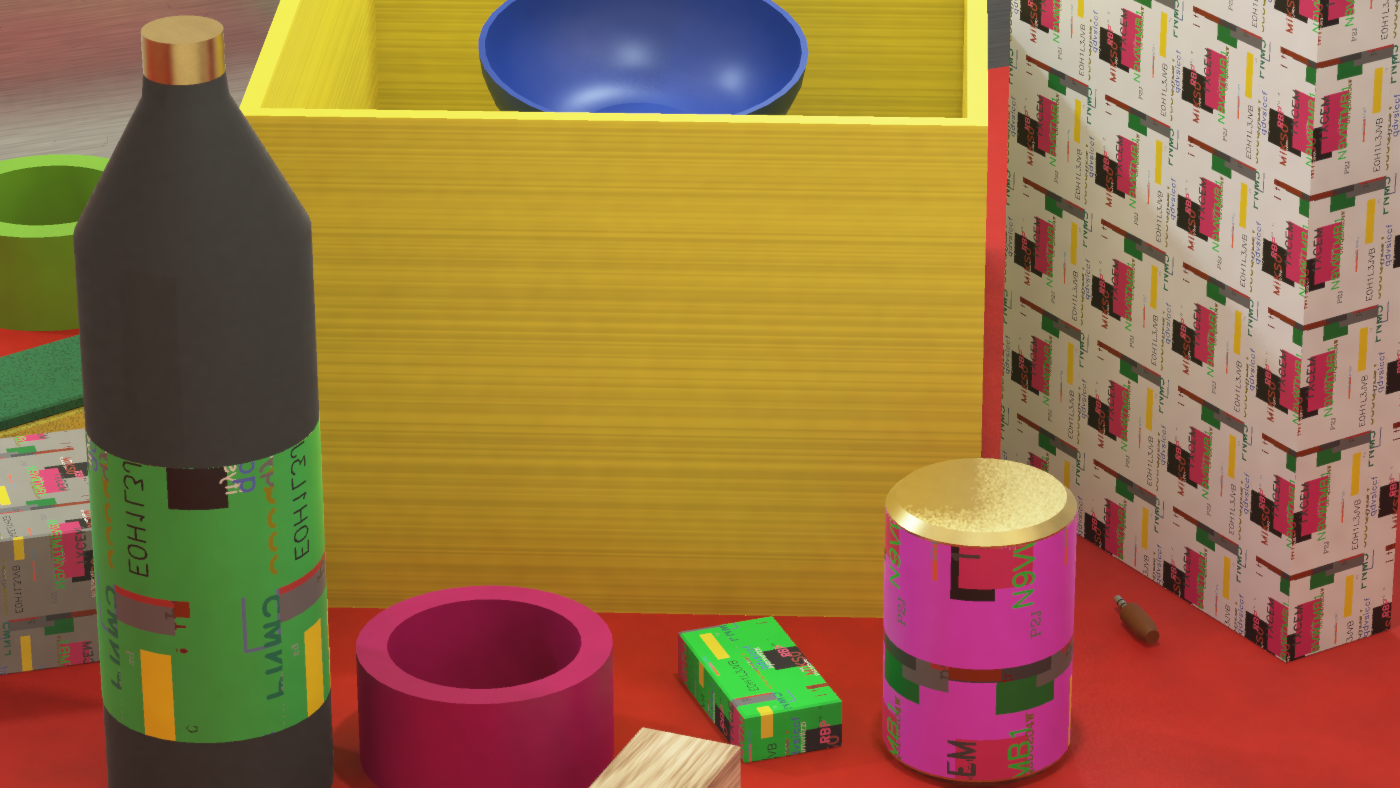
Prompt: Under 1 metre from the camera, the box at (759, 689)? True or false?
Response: false

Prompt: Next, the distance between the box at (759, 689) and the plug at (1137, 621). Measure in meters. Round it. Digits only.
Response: 0.2

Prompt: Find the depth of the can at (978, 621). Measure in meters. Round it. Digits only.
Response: 1.8

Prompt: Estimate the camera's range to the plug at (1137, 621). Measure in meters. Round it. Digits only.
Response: 2.0

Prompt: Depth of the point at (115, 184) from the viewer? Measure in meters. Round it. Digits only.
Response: 1.8

